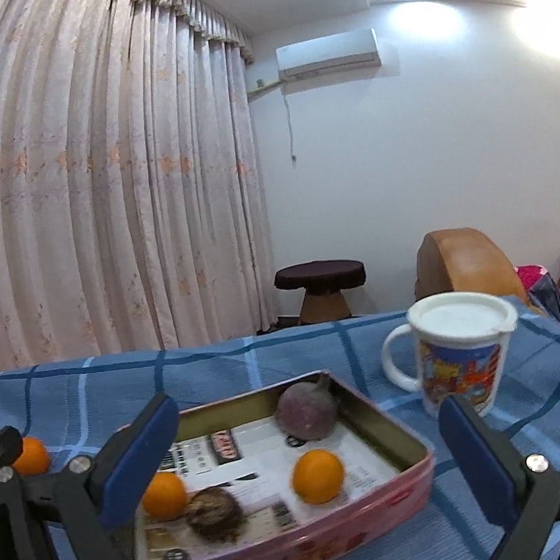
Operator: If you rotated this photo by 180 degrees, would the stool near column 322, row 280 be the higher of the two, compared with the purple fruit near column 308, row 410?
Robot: no
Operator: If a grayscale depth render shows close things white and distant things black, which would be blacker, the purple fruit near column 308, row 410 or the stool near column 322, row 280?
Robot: the stool
